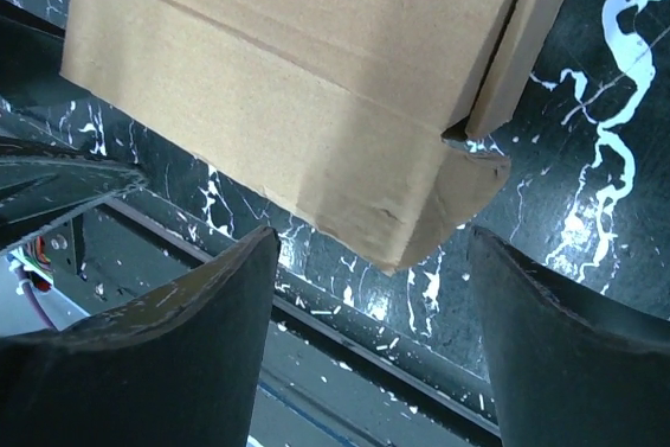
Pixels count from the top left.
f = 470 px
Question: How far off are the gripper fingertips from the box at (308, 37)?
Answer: 7 cm

